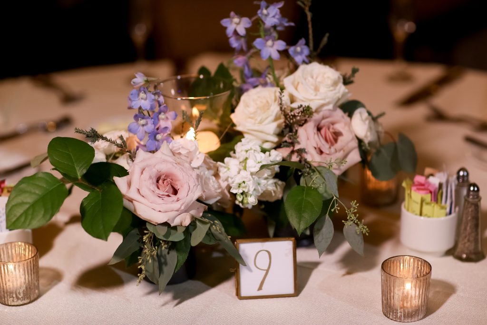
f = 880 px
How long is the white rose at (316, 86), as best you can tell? 8.8 cm.
